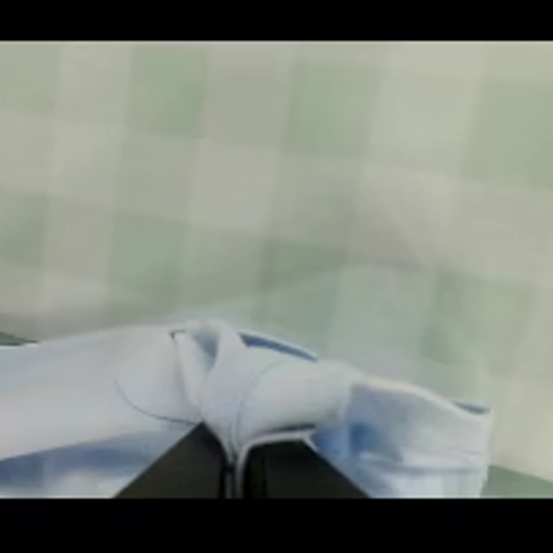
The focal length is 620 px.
**Question:** At what distance from the camera does the spot at (200, 469) appear?
**Answer:** 14.1cm

**Question:** what's the real distance the spot at (448, 91) to the spot at (347, 167)
**Answer:** 5.1cm

**Question:** distance camera the spot at (448, 91)
**Answer:** 27.2cm

**Question:** what is distance of the spot at (499, 352) to the camera
**Answer:** 27.7cm

**Question:** i need the depth for the spot at (390, 311)
**Answer:** 28.7cm

